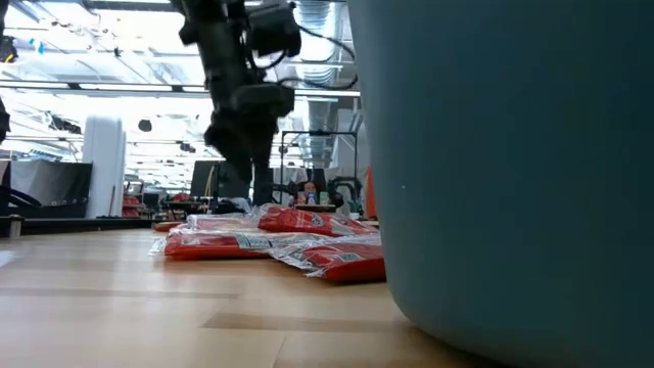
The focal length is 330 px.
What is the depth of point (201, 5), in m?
0.42
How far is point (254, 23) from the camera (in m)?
0.43
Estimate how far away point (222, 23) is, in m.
0.42
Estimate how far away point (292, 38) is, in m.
0.45
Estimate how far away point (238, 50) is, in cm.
43.2
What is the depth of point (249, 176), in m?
0.47
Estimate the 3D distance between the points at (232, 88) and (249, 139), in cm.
7.4
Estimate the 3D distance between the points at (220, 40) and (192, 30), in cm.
4.0
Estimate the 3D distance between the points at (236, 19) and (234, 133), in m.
0.15
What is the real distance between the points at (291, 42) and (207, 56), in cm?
11.1
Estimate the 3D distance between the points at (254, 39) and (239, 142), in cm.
13.8
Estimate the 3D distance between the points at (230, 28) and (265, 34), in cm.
4.5
